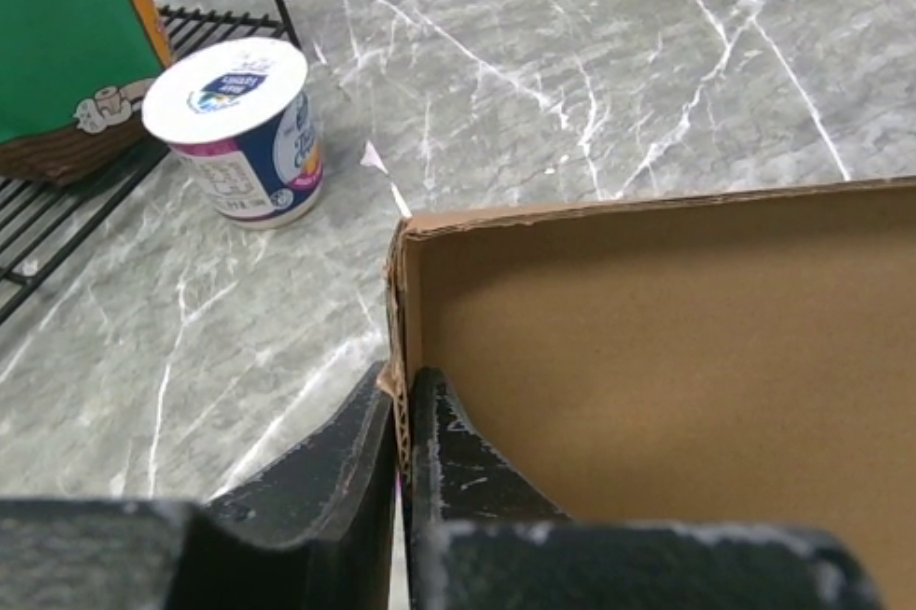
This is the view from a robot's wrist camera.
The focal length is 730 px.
If arms enter from the left and right edges of the photo and the nearer arm always does the grasp, should the right arm take the paper box located at (812, 357)?
=> yes
In a left-to-right scan of the image, is the yogurt cup located at (228, 107) met before or after the midpoint?
=> before
If the paper box located at (812, 357) were knocked straight sideways toward the closer of the photo's left and right edges, which edge would it head for, right or left?
=> right
